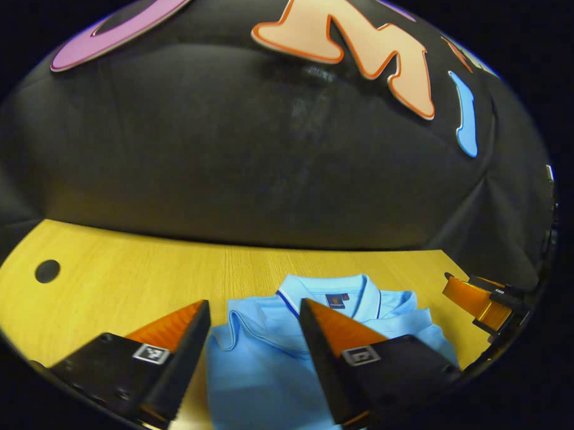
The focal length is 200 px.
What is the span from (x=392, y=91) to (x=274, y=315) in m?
0.369

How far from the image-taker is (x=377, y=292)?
26.3cm

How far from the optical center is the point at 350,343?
0.081 meters

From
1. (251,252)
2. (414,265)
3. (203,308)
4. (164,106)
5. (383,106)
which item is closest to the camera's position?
(203,308)

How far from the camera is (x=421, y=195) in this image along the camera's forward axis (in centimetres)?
34.4

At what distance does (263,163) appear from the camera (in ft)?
0.748

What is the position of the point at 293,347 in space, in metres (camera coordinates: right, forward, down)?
(0.012, 0.157, 0.147)

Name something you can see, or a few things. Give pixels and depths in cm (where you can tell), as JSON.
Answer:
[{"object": "shirt", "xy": [260, 375]}, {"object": "wooden worktop", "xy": [122, 276], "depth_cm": 17.6}, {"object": "collar", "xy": [330, 287], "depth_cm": 26.6}]

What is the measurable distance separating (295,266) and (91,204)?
33.0 centimetres

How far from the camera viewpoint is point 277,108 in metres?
0.192

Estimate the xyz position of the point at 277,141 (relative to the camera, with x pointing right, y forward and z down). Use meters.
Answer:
(-0.009, 0.217, -0.095)

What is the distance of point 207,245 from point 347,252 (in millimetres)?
254

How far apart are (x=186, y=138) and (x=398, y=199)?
348 mm

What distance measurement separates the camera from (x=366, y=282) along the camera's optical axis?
0.278m

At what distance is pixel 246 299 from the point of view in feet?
0.660

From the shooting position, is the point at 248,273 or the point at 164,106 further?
the point at 248,273

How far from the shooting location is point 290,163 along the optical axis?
0.779ft

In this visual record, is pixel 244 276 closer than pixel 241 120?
No
